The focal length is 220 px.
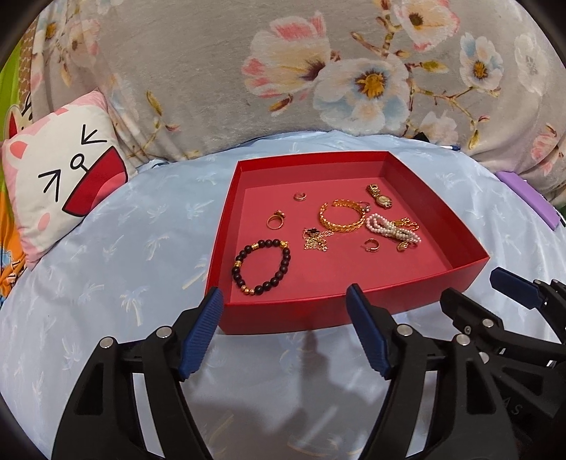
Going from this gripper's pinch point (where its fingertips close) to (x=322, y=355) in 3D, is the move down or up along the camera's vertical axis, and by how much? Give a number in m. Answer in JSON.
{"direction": "down", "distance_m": 0.058}

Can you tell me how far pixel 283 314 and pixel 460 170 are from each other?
43.5 centimetres

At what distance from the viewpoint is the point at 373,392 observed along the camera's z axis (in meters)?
0.11

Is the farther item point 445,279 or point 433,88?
point 433,88

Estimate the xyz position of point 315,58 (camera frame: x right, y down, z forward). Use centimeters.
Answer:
(6.3, -33.0, 32.2)

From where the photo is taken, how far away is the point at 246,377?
0.13 metres

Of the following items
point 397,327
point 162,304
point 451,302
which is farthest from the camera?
point 162,304

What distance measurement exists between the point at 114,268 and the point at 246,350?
0.21 m

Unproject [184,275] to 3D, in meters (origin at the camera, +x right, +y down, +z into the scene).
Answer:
(-0.105, 0.049, 0.211)

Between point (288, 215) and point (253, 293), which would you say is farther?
point (288, 215)

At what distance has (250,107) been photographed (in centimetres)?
40.8

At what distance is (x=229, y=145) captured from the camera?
0.48m

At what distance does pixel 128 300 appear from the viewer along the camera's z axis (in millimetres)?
182

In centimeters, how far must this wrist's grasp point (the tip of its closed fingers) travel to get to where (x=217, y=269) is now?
6.3

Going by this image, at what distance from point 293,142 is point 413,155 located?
242 mm

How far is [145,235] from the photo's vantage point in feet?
0.89

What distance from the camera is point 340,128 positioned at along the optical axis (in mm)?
444

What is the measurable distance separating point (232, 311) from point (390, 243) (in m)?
0.18

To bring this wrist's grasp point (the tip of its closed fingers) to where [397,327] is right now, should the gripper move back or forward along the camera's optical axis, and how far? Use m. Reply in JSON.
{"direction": "back", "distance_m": 0.060}

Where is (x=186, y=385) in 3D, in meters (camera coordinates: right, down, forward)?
(-0.073, 0.118, 0.121)

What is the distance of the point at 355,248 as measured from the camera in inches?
8.79

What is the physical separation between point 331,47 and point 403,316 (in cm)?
44.6

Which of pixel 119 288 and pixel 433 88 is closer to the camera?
pixel 119 288

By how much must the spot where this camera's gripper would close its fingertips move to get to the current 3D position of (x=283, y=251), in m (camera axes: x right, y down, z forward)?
(0.000, -0.013, 0.092)

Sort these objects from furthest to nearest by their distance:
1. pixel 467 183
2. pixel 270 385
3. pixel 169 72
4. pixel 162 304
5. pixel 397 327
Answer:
pixel 169 72
pixel 467 183
pixel 162 304
pixel 270 385
pixel 397 327

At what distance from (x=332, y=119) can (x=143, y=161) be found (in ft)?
1.64

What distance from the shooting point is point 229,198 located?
0.774ft
